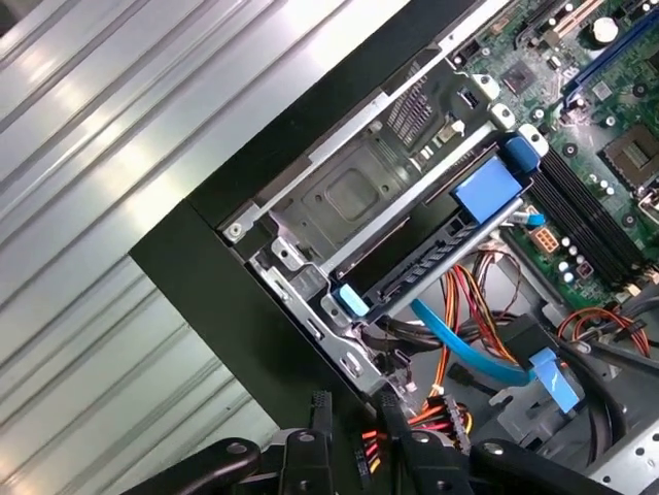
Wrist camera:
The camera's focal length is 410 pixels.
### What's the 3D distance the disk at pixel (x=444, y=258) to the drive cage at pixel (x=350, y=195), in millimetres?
158

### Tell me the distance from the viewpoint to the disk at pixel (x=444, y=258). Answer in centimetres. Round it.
20

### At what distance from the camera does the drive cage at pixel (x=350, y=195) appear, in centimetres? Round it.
35

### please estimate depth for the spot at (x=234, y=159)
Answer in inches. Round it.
7

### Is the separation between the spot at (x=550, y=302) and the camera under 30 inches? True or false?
True

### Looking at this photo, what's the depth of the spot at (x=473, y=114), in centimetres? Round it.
21

